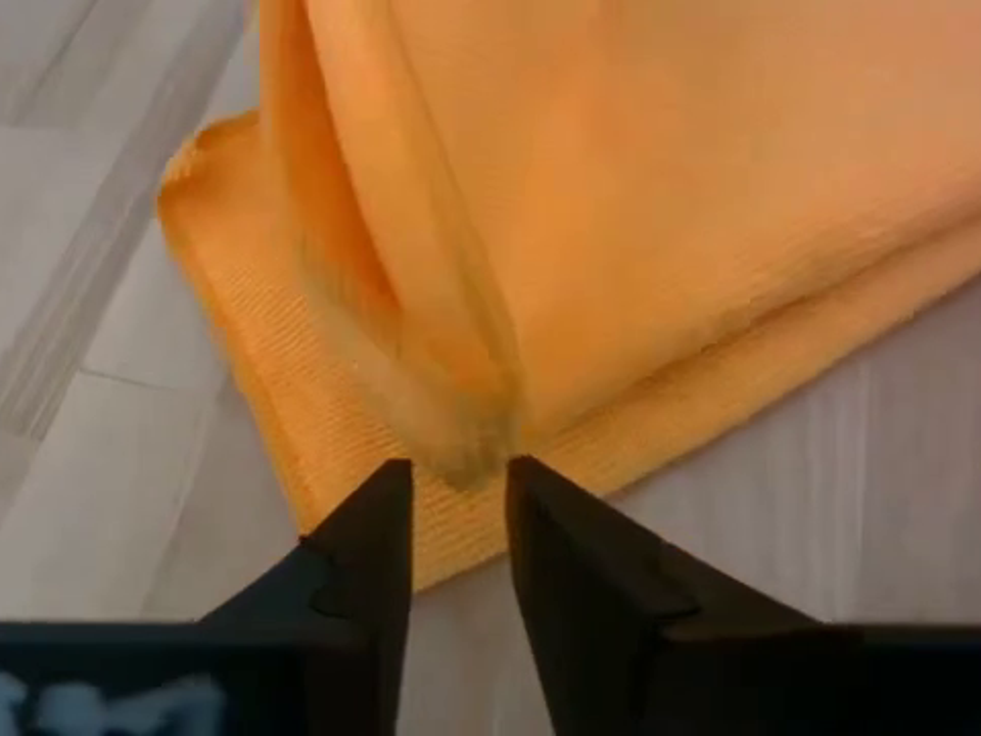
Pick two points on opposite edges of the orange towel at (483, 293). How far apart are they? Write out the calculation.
Real size ≈ 16.7 cm
Opposite edges: (199, 293), (943, 293)
Size in the image = 943 − 199 = 744 px
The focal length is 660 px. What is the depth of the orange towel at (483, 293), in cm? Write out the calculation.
Distance from the camera = focal length × real size / size in the image = 660 × 16.7 / 744 = 14.8 cm
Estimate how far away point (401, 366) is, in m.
0.13
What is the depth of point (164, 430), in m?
0.17
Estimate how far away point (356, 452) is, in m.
0.14
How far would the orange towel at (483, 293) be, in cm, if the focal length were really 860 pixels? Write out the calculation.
Distance from the camera = focal length × real size / size in the image = 860 × 16.7 / 744 = 19.3 cm
